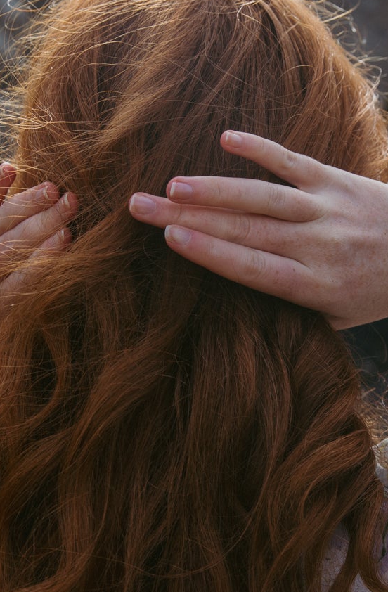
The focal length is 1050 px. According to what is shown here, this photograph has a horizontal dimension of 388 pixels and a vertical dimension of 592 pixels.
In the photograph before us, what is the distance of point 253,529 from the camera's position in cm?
76

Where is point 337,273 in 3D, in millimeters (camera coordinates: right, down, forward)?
(106, -16, 781)

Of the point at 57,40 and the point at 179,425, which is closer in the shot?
the point at 179,425

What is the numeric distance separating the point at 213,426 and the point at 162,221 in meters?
0.15

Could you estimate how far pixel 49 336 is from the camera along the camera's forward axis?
2.61 ft

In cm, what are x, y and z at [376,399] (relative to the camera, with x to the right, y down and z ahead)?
(16, 9, 92)

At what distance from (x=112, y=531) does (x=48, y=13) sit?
53cm

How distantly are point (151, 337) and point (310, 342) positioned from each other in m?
0.12

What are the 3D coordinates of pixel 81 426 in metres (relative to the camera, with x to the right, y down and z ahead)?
(-0.08, 0.10, 0.77)

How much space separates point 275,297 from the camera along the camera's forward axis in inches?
31.5

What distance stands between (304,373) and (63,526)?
0.21 m

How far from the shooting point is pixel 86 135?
2.72 feet

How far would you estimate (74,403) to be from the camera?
31.3 inches

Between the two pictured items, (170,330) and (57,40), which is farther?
(57,40)

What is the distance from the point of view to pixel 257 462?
0.77 metres

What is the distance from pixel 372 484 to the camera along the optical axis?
0.78 metres

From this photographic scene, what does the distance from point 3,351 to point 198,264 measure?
17 centimetres

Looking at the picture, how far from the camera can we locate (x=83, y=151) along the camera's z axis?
82 cm

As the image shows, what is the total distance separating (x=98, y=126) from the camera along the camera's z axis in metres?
0.84

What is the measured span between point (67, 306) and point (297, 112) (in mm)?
235
